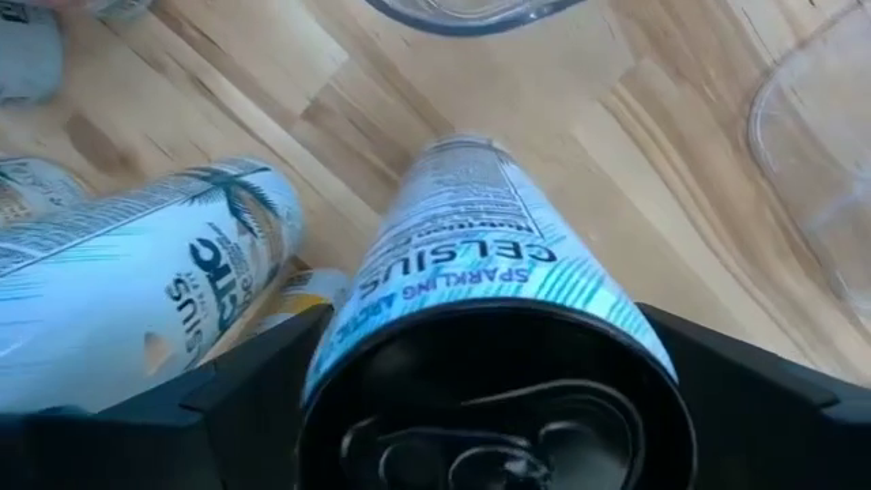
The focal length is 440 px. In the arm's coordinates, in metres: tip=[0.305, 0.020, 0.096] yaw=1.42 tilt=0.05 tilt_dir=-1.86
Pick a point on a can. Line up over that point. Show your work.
Can: pixel (483, 342)
Spot straight below the gripper: (485, 319)
Gap right in the image ≈ -0.003 m
Gap up in the image ≈ 0.023 m (measured in the arm's xy plane; from this camera angle, the point appears below the landing spot)
Image right, in the arm's axes = (cos(yaw), sin(yaw)) = (cos(1.42), sin(1.42)) = (0.150, 0.989)
Image up, in the arm's axes = (-sin(yaw), cos(yaw)) = (-0.989, 0.150)
Move = gap right × image right + gap up × image up = -0.003 × (0.150, 0.989) + 0.023 × (-0.989, 0.150) = (-0.023, 0.000) m
Goal = tip + move = (0.305, 0.020) + (-0.023, 0.000) = (0.282, 0.020) m
Length of the move = √((-0.023)² + 0.000²) = 0.023 m
Lined up already (within 0.02 m)? 0.023 ≥ 0.02, so no
